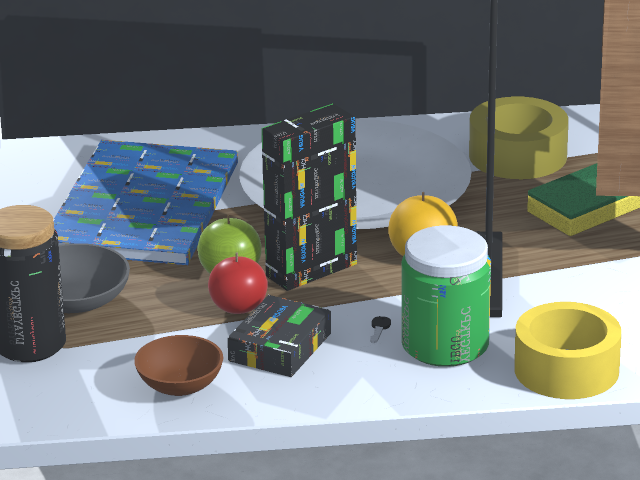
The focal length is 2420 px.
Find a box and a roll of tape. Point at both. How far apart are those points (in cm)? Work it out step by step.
Box: pixel (279, 335), depth ≈ 240.1 cm
Roll of tape: pixel (567, 350), depth ≈ 233.5 cm
Difference across the image ≈ 27.9 cm
Depth difference = 240.1 - 233.5 = 6.6 cm
Straight-line distance = sqrt(difference across the image^2 + depth difference^2) = sqrt(27.9^2 + 6.6^2) = 28.7 cm
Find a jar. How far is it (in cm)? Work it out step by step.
Location: (30, 285)
Edges: (32, 361), (33, 206)
Apparent size = sqrt((33 - 32)^2 + (361 - 206)^2) = 155 px
Actual size ≈ 15.5 cm
Depth = focal length * actual size / apparent size = 2420 * 15.5 / 155 = 242.0 cm
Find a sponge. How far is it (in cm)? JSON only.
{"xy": [577, 202], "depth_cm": 262.9}
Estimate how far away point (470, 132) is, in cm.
275.8
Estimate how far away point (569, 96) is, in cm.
317.8
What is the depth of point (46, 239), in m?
2.362
